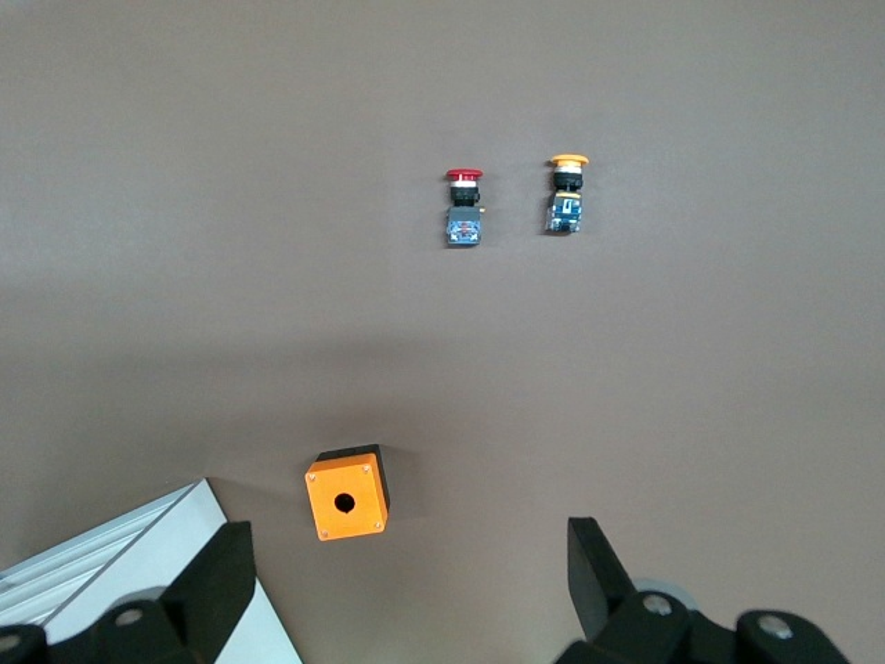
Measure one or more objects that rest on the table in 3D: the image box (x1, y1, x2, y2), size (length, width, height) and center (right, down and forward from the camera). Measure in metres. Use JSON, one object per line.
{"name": "small blue toy figure", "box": [546, 154, 589, 234], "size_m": [0.080, 0.032, 0.034], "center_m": [0.128, -0.143, 0.559]}
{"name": "orange box", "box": [306, 445, 390, 541], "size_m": [0.084, 0.081, 0.063], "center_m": [-0.098, 0.171, 0.591]}

